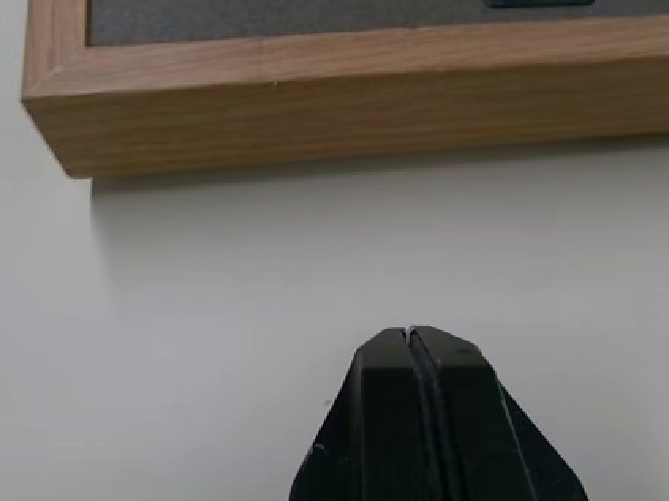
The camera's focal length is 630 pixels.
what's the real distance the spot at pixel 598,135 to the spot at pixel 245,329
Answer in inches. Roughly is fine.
3 in
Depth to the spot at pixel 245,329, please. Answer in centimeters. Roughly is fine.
11 cm
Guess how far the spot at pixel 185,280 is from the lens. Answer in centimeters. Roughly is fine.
11 cm
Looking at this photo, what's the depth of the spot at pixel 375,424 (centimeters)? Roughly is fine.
7 cm
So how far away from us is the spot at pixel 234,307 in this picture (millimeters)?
111 mm
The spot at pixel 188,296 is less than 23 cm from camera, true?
yes
